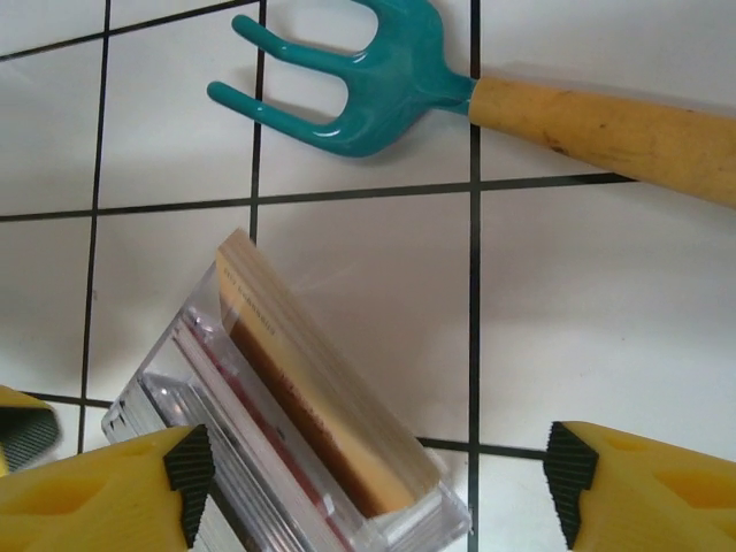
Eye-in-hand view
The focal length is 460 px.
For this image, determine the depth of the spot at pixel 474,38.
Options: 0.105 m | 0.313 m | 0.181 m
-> 0.181 m
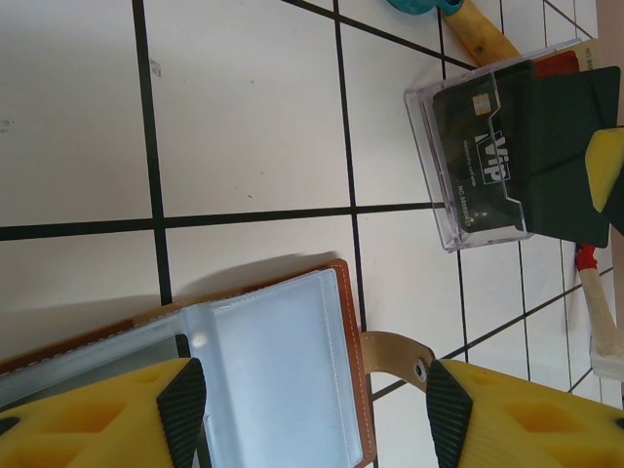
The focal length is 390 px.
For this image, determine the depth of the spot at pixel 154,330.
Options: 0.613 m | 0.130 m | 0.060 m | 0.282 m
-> 0.130 m
